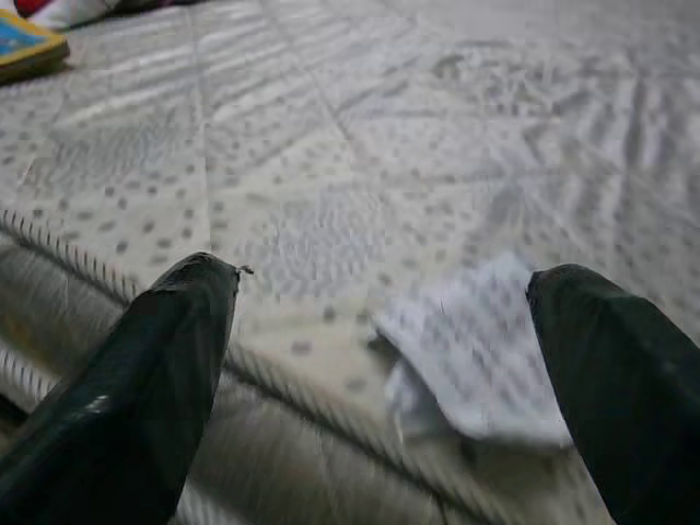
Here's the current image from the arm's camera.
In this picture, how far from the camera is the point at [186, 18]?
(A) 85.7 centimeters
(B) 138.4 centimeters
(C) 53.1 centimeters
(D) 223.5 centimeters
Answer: C
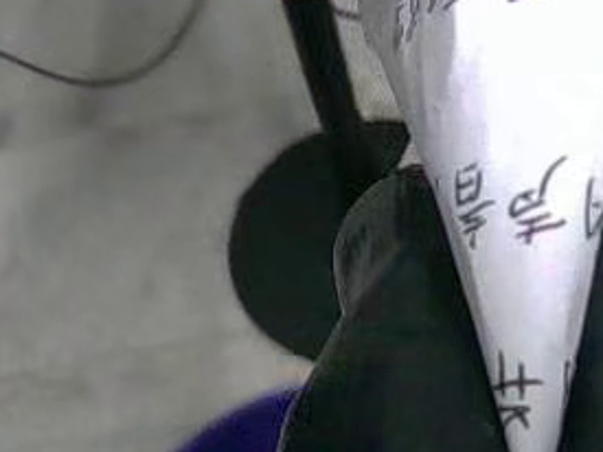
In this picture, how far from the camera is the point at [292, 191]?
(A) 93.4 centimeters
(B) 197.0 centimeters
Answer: A
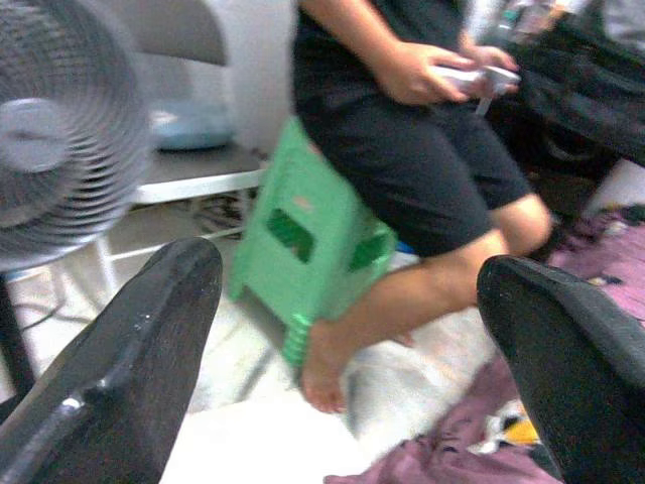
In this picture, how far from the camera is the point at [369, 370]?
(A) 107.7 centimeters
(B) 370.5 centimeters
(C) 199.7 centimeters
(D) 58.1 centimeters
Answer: A
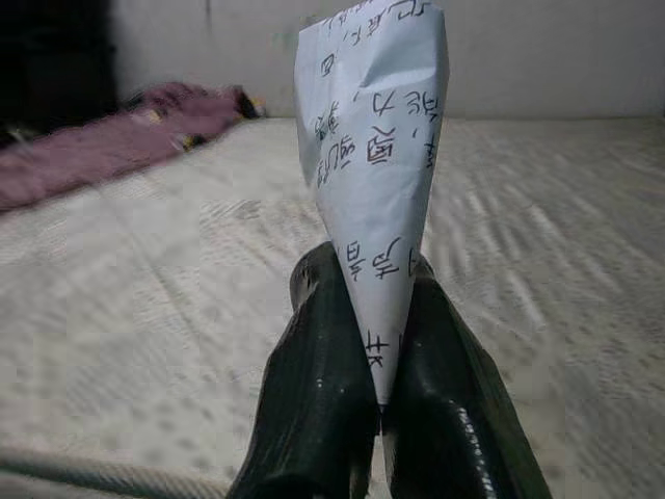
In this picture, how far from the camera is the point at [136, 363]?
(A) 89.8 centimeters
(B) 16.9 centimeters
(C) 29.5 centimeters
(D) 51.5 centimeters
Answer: C
